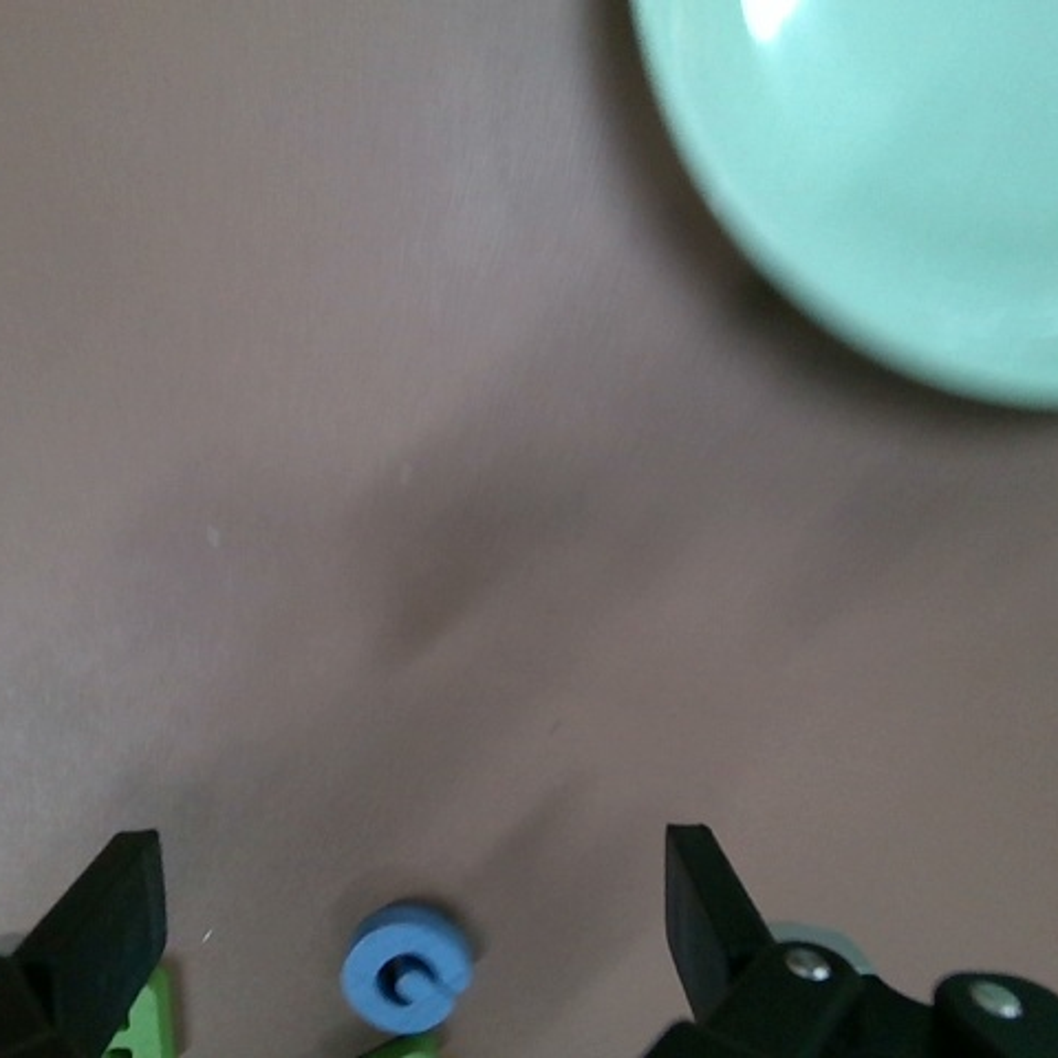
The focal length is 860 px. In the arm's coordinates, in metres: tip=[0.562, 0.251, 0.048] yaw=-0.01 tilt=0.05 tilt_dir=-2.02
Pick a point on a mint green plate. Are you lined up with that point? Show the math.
Mint green plate: pixel (942, 170)
Spot straight below the gripper: (429, 735)
Gap right in the image: about 0.120 m
Gap up in the image: about 0.134 m
Image right, in the arm's axes = (cos(yaw), sin(yaw)) = (cos(-0.01), sin(-0.01)) = (1.000, -0.010)
Image up, in the arm's axes = (-sin(yaw), cos(yaw)) = (0.010, 1.000)
Move = gap right * image right + gap up * image up = 0.120 * (1.000, -0.010) + 0.134 * (0.010, 1.000) = (0.121, 0.133) m
New position = tip + move = (0.562, 0.251) + (0.121, 0.133) = (0.683, 0.384) m
Length of the move = sqrt(0.121^2 + 0.133^2) = 0.180 m
Lined up (within 0.02 m)? 0.180 >= 0.02, so no
